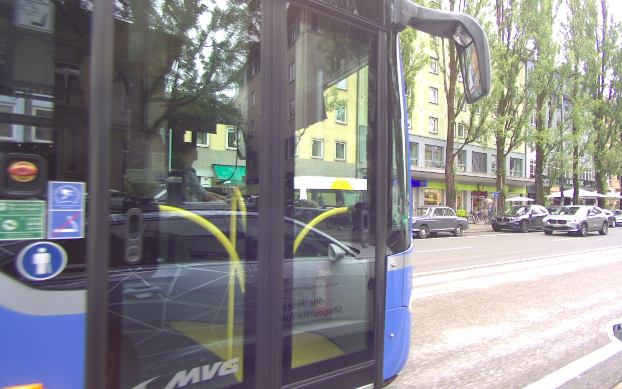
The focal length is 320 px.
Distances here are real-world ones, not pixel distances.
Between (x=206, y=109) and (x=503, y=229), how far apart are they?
2208cm

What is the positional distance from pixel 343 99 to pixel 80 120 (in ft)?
3.93

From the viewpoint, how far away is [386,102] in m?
2.00

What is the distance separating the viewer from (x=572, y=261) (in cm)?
768

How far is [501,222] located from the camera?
19.8 metres

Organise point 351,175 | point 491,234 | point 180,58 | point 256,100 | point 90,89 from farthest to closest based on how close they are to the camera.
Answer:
1. point 491,234
2. point 256,100
3. point 351,175
4. point 180,58
5. point 90,89

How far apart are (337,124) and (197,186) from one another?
29.4 inches

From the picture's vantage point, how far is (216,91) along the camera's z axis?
1.40 metres

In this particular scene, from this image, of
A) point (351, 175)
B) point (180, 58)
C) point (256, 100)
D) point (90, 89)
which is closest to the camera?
point (90, 89)

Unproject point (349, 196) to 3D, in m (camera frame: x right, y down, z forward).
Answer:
(0.19, 0.00, 1.73)

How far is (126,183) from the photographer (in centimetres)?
126

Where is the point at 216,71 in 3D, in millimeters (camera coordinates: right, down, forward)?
(-424, -527, 1396)

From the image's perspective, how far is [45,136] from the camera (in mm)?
1124

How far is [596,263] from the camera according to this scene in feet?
23.7

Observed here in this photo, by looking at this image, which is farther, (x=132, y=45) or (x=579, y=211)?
(x=579, y=211)

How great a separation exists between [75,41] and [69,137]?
0.99 ft

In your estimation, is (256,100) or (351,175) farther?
(256,100)

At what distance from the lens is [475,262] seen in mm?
7269

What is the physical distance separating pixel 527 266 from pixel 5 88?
27.7 ft

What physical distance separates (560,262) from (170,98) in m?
8.83

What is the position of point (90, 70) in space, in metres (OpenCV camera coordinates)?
(-0.81, -0.44, 1.16)

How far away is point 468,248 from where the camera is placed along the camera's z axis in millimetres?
10630
